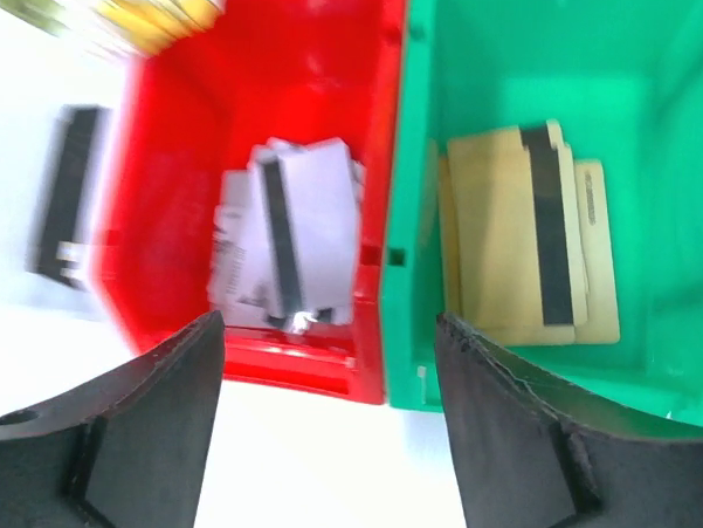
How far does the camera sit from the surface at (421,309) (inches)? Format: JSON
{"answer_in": 7.9}
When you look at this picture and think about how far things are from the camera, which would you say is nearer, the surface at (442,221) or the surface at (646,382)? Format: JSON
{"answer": "surface at (646,382)"}
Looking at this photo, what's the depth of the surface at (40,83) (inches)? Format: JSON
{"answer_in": 13.2}
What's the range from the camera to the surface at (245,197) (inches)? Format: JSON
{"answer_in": 10.8}
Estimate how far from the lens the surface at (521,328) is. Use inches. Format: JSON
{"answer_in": 9.2}
